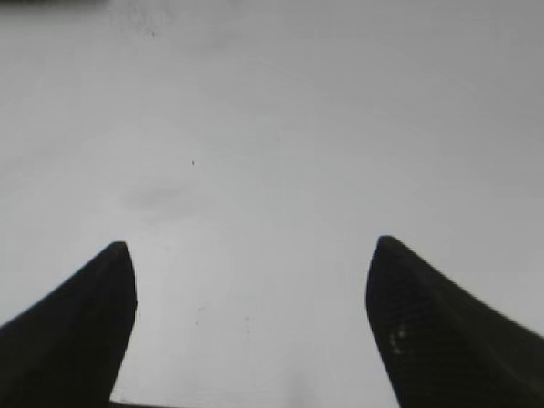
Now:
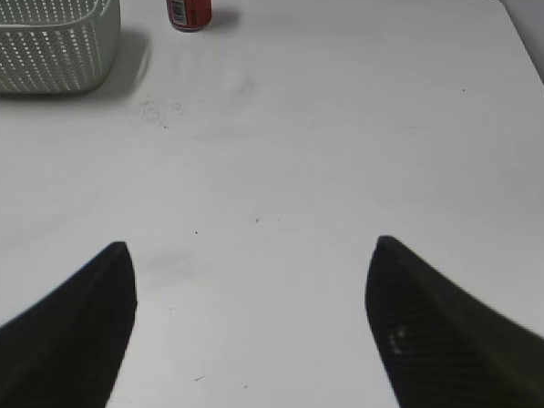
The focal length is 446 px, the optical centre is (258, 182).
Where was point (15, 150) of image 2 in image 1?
out of view
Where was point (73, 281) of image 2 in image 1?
on the gripper
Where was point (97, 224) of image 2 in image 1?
[84, 149]
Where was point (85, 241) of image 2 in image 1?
[73, 168]
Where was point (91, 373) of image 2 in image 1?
on the gripper
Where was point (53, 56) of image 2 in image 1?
out of view
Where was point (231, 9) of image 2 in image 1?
out of view
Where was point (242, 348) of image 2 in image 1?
[245, 282]
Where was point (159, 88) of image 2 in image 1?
out of view
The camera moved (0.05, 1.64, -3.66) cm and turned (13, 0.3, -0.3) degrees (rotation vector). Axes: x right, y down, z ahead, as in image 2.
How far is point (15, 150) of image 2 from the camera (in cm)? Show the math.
Match in image 1: out of view, so can't triangulate
Estimated depth ≈ 43.4 cm
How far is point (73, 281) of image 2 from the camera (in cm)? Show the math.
Match in image 1: it moves with the camera, so can't triangulate
Estimated depth ≈ 9.6 cm
